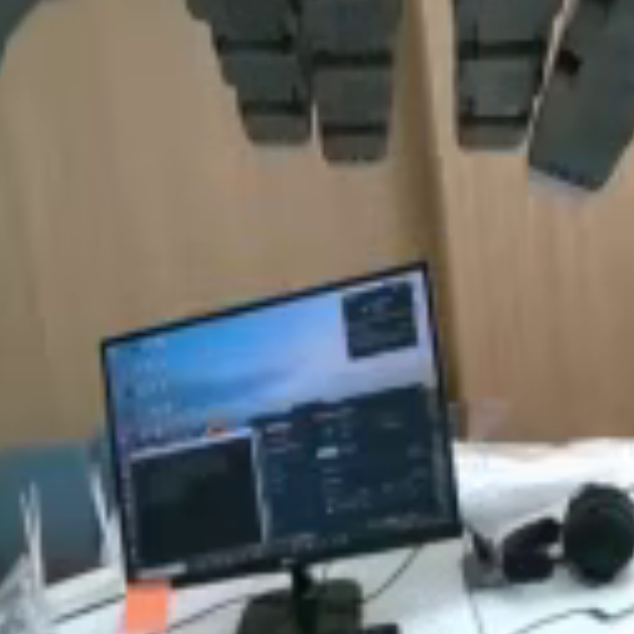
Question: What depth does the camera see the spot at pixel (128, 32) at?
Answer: 2.86 m

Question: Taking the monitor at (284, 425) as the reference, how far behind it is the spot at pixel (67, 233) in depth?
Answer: 1.77 m

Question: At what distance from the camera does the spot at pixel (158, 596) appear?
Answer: 1.08 m

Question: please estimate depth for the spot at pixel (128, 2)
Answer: 2.86 m

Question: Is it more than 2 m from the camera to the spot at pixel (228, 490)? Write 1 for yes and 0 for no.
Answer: 0

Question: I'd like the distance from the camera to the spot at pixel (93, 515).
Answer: 2.40 m

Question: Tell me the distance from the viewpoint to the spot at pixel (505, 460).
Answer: 1.13 m

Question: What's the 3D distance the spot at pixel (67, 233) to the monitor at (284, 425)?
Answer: 2.06 m

